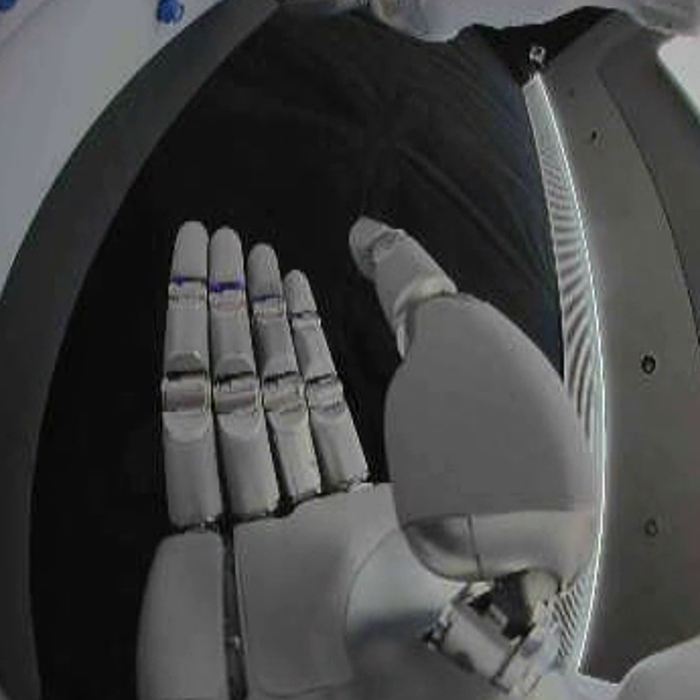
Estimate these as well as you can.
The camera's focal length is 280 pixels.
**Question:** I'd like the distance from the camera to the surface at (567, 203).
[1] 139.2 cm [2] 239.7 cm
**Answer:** 1

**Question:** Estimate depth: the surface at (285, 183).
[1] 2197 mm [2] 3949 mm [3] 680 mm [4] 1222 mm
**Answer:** 3

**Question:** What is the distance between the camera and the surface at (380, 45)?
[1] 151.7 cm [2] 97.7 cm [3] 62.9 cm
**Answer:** 2

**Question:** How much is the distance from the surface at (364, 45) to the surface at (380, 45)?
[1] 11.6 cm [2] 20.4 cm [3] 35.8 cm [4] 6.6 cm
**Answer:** 1

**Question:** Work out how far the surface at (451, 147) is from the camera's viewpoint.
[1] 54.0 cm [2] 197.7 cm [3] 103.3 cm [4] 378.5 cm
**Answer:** 3

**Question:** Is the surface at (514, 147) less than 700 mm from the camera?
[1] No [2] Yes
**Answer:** 1

